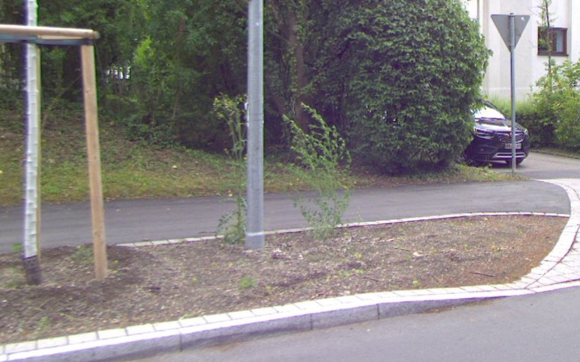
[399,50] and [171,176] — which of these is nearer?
[171,176]

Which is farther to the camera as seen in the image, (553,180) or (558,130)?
(558,130)

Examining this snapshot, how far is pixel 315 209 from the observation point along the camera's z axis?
7102 mm

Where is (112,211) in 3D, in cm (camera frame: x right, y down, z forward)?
(-207, 32, 801)

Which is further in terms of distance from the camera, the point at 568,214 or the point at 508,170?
the point at 508,170

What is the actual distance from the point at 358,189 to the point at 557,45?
19501 millimetres

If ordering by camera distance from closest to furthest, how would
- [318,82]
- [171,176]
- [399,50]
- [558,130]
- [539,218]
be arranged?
1. [539,218]
2. [171,176]
3. [399,50]
4. [318,82]
5. [558,130]

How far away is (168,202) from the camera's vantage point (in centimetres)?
853

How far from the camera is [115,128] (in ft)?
35.9

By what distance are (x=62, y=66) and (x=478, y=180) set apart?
827cm

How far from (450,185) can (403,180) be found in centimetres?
87

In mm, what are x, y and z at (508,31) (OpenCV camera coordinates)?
(4277, -2799, 11560)

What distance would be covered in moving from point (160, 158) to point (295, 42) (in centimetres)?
282

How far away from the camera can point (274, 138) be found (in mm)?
14025

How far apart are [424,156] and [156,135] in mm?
5155

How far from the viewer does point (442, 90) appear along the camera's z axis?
10.8 metres

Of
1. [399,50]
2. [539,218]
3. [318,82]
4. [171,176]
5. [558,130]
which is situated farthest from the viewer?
[558,130]

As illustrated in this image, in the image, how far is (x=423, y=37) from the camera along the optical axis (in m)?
10.4

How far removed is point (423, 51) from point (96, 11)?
5.82 m

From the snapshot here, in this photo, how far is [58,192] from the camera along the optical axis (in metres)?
9.02

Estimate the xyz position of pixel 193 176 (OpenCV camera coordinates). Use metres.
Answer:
(-1.40, -0.08, 9.77)

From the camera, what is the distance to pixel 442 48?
34.6ft

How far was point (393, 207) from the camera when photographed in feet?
26.8
